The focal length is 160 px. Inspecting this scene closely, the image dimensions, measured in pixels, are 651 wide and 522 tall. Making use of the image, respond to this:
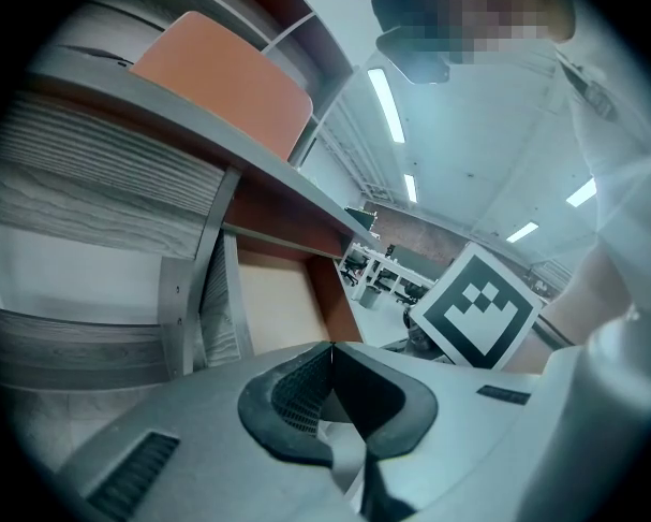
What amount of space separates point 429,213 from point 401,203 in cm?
88.7

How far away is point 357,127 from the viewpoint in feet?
7.79

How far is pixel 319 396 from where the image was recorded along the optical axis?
85 millimetres

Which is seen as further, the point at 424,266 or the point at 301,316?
the point at 424,266

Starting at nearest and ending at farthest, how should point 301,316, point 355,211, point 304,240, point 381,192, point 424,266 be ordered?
point 304,240 → point 301,316 → point 424,266 → point 355,211 → point 381,192

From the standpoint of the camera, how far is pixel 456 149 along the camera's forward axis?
1.81 meters

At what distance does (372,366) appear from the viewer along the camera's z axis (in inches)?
2.78

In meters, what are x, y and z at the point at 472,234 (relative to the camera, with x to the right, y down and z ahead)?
(4.143, -0.743, 3.560)

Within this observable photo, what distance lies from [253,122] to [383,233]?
5080 millimetres

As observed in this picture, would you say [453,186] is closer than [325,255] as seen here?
No

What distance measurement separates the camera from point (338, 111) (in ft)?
6.96

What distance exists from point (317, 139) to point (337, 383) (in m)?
4.27

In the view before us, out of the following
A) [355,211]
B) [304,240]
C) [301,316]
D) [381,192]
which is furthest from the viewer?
[381,192]

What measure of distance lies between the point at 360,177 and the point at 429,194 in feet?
6.38

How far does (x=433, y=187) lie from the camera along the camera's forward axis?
10.298 ft

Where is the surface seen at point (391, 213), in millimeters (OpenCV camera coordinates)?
(2067, -1495, 4693)

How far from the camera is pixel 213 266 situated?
125mm

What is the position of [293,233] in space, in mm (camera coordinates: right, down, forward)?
(-37, -31, 182)

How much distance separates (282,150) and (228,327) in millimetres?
145

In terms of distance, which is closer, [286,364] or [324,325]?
[286,364]

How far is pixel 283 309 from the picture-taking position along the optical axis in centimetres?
21.6

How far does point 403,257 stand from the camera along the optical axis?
6.641 feet

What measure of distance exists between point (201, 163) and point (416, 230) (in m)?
5.12
